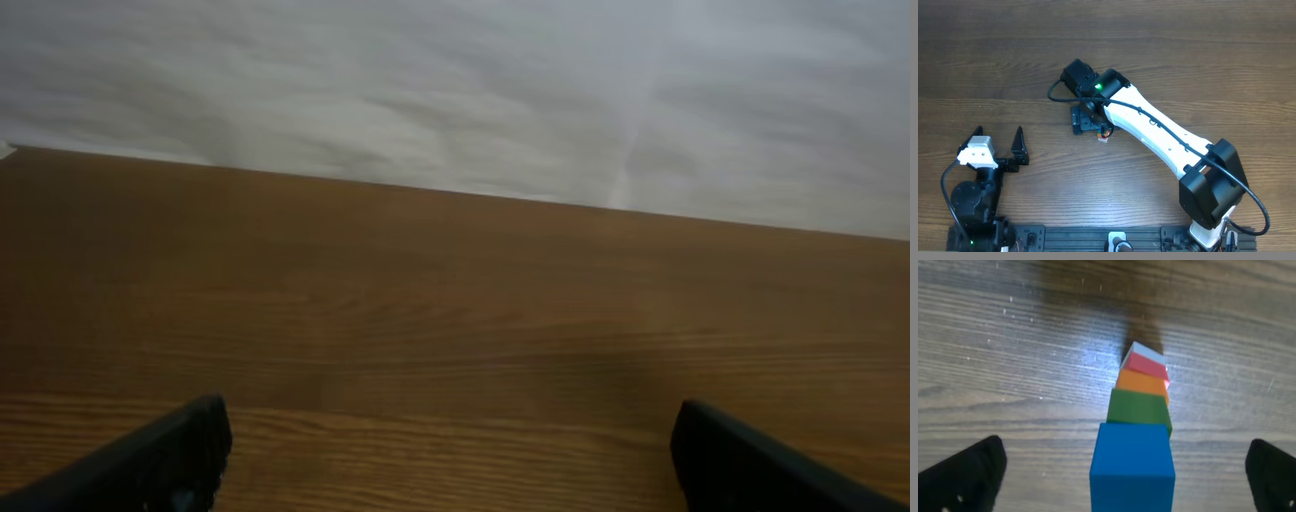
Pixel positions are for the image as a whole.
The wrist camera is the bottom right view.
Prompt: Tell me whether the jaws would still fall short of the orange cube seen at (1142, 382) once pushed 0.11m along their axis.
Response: nope

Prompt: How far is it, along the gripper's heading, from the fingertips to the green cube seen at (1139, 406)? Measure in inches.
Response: roughly 0.9in

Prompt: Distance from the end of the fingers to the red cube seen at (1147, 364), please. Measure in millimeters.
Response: roughly 74mm

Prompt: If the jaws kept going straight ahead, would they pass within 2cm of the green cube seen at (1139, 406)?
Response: yep

